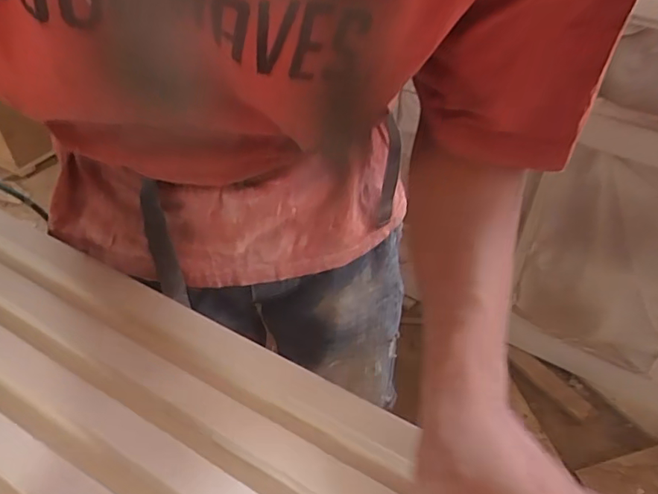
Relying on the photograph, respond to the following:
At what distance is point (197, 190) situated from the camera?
47.8cm

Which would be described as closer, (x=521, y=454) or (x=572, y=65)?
(x=521, y=454)

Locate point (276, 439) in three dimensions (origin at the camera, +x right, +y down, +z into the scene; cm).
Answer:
(-3.6, 13.2, 34.8)

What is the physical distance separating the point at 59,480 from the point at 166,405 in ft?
0.26

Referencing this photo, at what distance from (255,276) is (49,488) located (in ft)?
0.93

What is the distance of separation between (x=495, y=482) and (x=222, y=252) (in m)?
0.36

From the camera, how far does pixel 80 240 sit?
21.15 inches

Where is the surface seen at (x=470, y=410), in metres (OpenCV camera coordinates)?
(0.077, 0.089, 0.279)

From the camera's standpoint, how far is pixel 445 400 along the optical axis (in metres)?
0.29

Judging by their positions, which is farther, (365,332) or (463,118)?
(365,332)

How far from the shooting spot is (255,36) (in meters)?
0.26

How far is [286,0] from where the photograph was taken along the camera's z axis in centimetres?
24.3

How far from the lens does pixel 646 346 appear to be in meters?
1.19

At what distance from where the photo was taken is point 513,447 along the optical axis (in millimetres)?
263

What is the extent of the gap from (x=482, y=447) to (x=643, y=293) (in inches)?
42.88

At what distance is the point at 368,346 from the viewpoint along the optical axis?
685 millimetres

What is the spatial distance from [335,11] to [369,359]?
0.53 metres

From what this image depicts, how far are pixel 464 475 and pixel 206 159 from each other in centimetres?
30.4

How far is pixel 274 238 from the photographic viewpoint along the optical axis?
541 mm

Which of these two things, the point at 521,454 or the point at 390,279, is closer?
the point at 521,454

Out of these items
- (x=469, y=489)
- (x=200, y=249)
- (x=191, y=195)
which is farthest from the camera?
(x=200, y=249)

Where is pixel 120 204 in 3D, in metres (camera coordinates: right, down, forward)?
(-0.198, -0.038, 0.508)

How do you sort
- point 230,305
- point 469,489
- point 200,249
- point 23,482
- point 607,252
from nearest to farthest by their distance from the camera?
point 469,489
point 23,482
point 200,249
point 230,305
point 607,252
